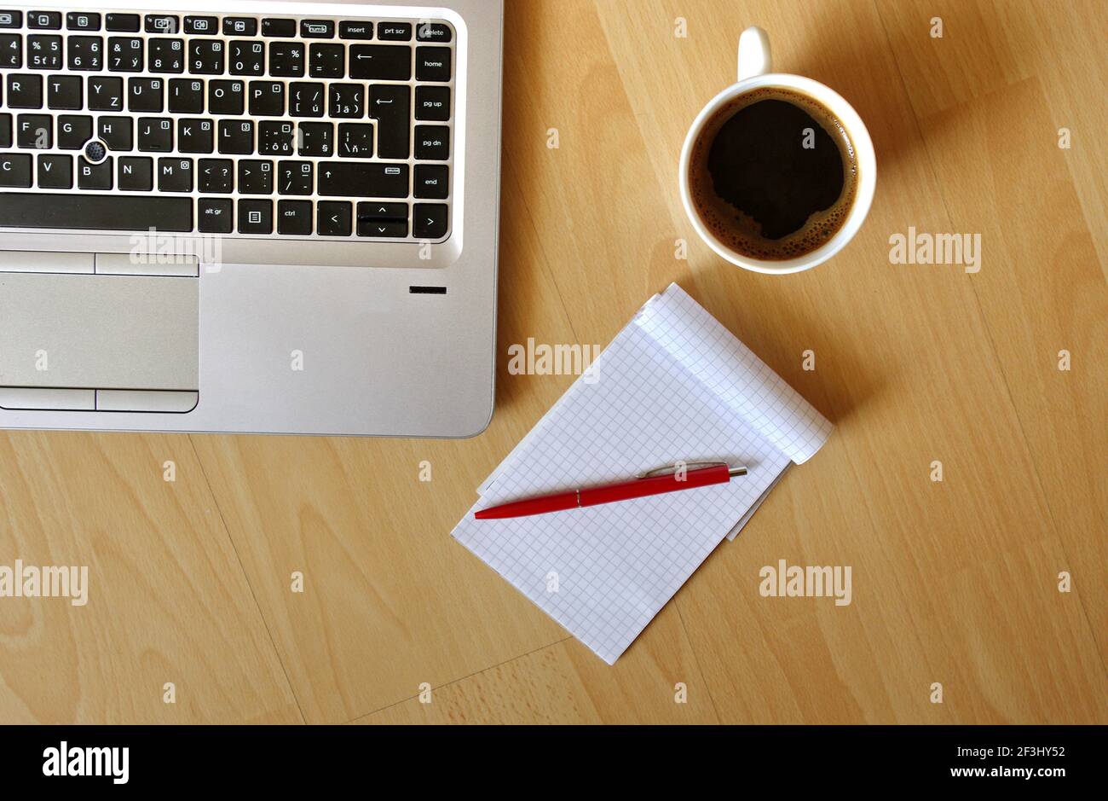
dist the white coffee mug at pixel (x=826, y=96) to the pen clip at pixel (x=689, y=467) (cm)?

around 18.8 centimetres

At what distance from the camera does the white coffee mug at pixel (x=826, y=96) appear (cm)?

around 44.7 centimetres

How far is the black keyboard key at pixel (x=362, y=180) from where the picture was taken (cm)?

around 46.4 centimetres

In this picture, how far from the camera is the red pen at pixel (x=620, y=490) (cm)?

around 50.1 centimetres

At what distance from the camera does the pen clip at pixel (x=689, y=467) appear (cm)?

around 50.5 centimetres

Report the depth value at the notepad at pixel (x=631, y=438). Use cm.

around 50.5 centimetres

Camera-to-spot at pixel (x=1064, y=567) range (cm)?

around 51.1 centimetres

